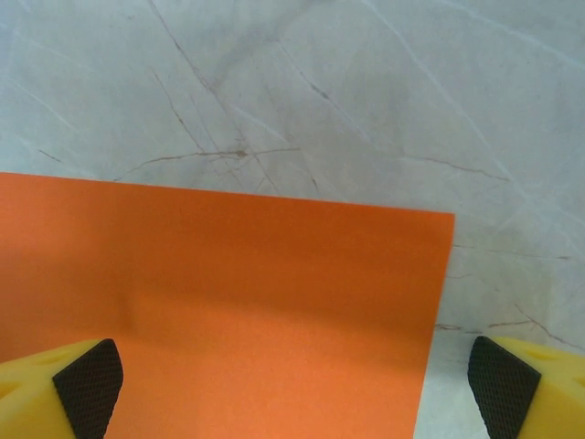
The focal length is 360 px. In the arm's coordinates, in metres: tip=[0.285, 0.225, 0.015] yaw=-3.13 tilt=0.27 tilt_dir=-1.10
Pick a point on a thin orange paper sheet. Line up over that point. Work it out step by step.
Thin orange paper sheet: pixel (262, 315)
Where the gripper would land: (296, 344)
Gap right in the picture ≈ -0.009 m
Gap up in the picture ≈ 0.008 m
Picture right, in the arm's axes = (cos(yaw), sin(yaw)) = (cos(-3.13), sin(-3.13)) = (-1.000, -0.012)
Picture up, in the arm's axes = (-sin(yaw), cos(yaw)) = (0.012, -1.000)
Move = gap right * picture right + gap up * picture up = -0.009 * (-1.000, -0.012) + 0.008 * (0.012, -1.000) = (0.009, -0.008) m
New position = tip + move = (0.285, 0.225) + (0.009, -0.008) = (0.294, 0.217) m
Length of the move = sqrt(0.009^2 + (-0.008)^2) = 0.012 m
Lined up to begin with (within 0.02 m)? 0.012 < 0.02, so yes
